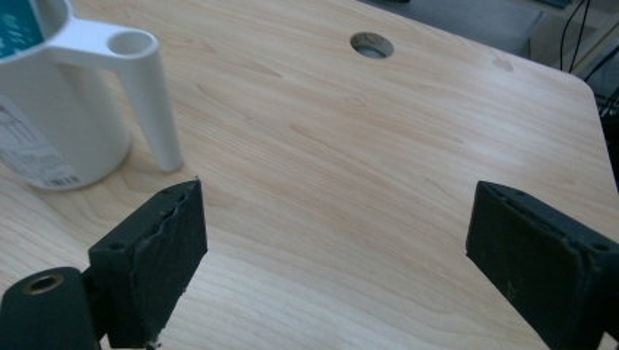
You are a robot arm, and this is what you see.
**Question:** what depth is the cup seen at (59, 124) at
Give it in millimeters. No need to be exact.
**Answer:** 164 millimeters

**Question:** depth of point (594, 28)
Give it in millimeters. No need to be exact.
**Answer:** 1116 millimeters

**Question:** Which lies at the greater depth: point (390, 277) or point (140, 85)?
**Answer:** Point (390, 277)

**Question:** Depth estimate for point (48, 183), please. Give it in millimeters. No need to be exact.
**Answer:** 195 millimeters

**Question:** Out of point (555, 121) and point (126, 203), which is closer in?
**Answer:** Point (126, 203)

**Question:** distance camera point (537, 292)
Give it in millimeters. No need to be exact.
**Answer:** 70 millimeters

